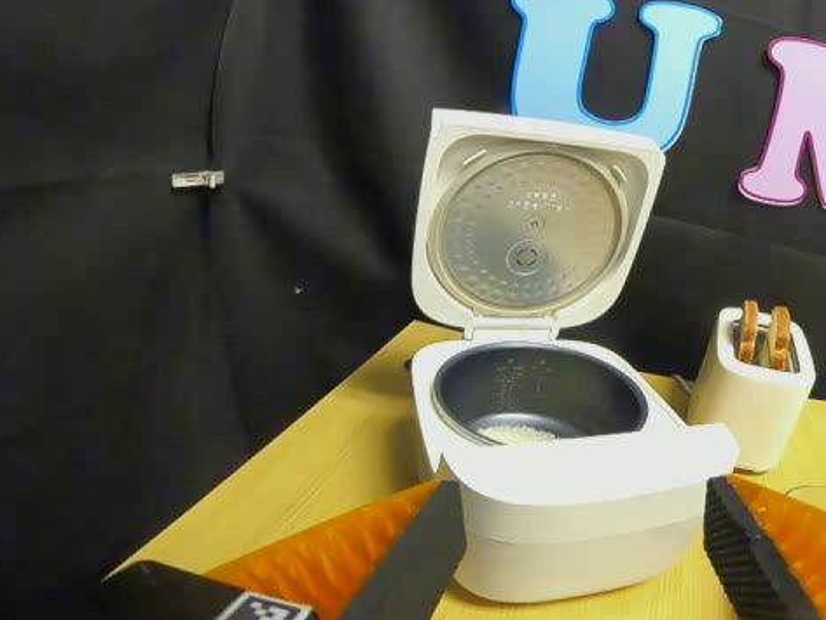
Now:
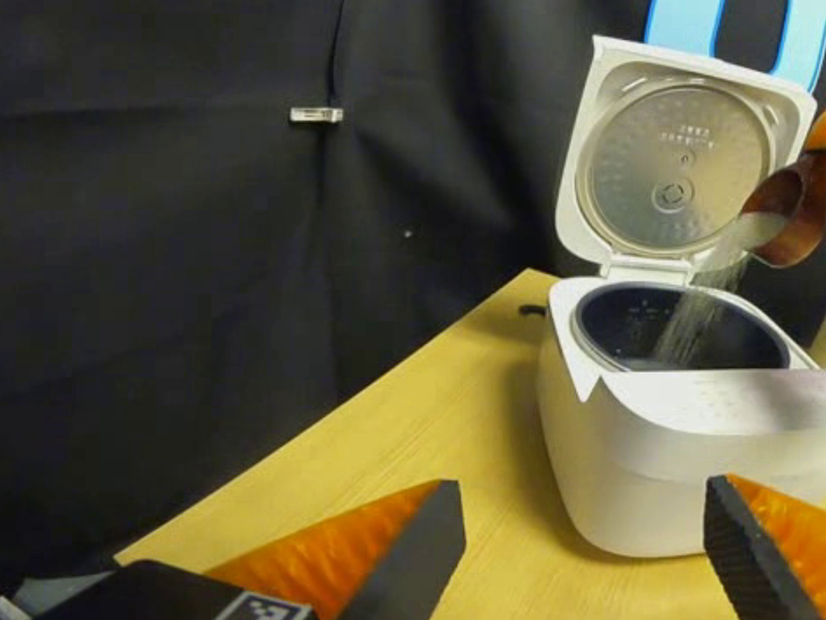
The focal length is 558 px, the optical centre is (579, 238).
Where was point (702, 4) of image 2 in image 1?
[568, 48]
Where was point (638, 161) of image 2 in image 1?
[487, 229]
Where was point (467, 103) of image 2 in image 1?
[341, 159]
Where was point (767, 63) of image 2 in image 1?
[634, 105]
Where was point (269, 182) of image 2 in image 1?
[157, 249]
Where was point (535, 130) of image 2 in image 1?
[407, 185]
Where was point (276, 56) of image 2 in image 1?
[157, 123]
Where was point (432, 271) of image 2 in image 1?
[324, 325]
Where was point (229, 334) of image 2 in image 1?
[138, 397]
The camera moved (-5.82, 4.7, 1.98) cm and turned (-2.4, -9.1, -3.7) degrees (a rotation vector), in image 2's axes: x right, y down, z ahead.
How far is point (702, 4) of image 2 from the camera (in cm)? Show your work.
Match in image 1: (568, 48)
Lens distortion: too large to triangulate
Estimated depth: about 80.3 cm
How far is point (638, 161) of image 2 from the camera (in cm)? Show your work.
Match in image 1: (487, 229)
Lens distortion: too large to triangulate
Estimated depth: about 53.3 cm
